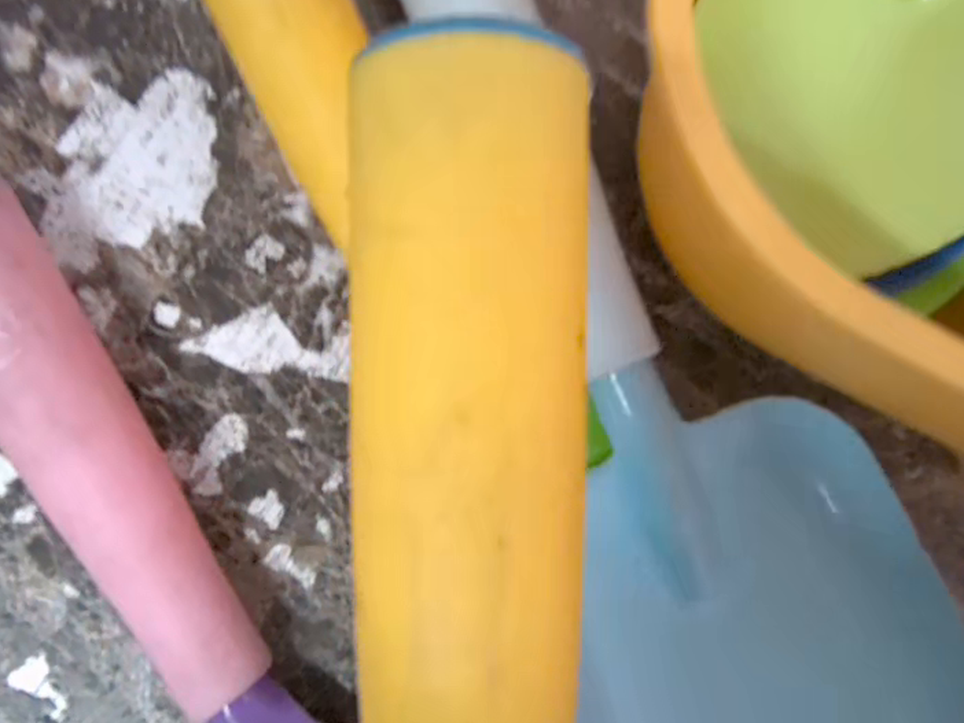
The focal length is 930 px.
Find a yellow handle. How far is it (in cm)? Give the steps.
Location: (467, 99)
Edges: (356, 587), (580, 589)
Span in pixels = sqrt((580 - 356)**2 + (589 - 587)**2) = 224 px
Physical span ~ 2.1 cm
Depth = focal length * physical span / span in pixels = 930 * 2.1 / 224 = 8.7 cm
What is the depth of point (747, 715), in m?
0.165
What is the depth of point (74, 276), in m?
0.190
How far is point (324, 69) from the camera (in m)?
0.158
